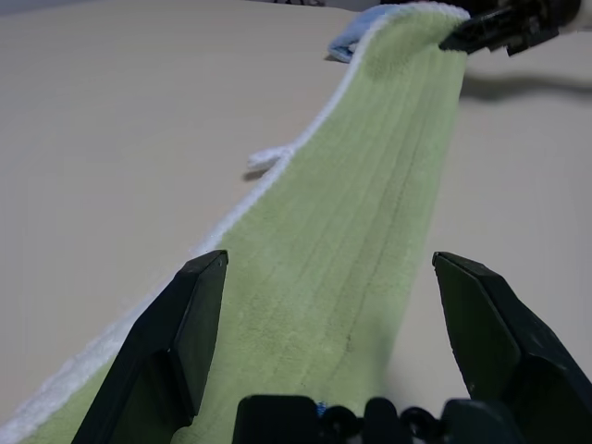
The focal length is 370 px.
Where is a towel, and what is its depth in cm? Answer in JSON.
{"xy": [324, 242], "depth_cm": 22.3}
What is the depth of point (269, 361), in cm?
16.6
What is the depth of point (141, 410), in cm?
6.8
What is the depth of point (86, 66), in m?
0.50
